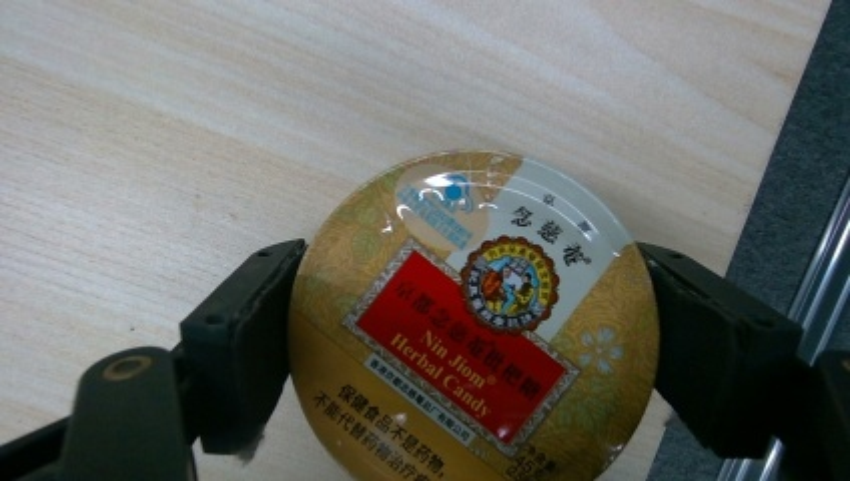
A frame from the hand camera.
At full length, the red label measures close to 3.2 centimetres.
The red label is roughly 1.3 centimetres across.
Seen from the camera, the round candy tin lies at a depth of 7.1 centimetres.
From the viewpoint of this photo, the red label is 7.1 centimetres away.
